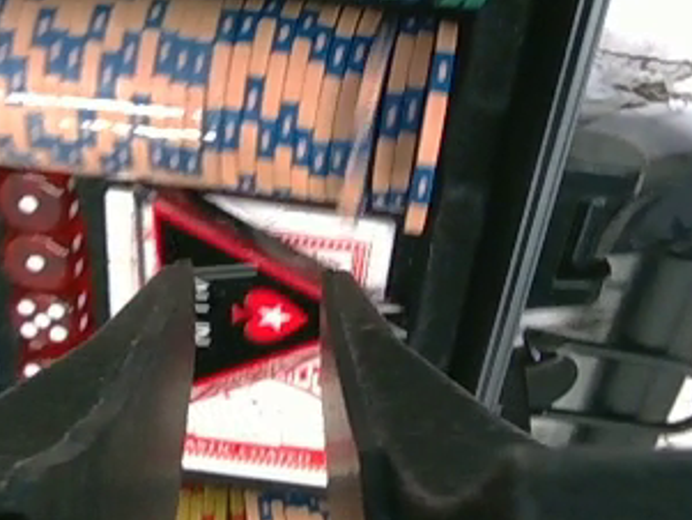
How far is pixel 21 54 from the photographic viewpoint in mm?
160

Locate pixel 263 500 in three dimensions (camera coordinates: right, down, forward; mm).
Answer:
(-24, 68, 261)

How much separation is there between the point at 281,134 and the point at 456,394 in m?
0.082

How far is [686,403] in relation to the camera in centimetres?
26.7

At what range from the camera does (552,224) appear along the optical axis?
6.83 inches

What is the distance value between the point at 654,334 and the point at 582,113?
2.21 inches

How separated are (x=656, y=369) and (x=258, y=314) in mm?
98

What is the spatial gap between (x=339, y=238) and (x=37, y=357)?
92mm

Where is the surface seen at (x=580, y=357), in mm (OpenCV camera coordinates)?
(58, 24, 232)

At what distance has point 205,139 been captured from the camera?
16.5 centimetres

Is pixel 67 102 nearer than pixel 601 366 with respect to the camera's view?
Yes

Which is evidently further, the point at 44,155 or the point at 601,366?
the point at 601,366

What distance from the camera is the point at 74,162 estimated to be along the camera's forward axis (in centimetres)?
17.2

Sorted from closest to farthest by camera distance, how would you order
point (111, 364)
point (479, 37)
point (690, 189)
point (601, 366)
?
point (111, 364), point (479, 37), point (690, 189), point (601, 366)

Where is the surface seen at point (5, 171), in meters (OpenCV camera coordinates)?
(-0.078, -0.020, 0.200)

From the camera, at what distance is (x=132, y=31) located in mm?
161

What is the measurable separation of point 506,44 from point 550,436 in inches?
5.06

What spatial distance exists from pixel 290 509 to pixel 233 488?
17 millimetres

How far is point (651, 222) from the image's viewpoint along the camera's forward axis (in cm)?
18.8

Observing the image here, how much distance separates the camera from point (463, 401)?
9.3cm

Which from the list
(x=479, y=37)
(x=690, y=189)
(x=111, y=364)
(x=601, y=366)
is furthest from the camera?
(x=601, y=366)

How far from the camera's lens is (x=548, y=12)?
0.492 feet

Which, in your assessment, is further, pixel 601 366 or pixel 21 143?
pixel 601 366
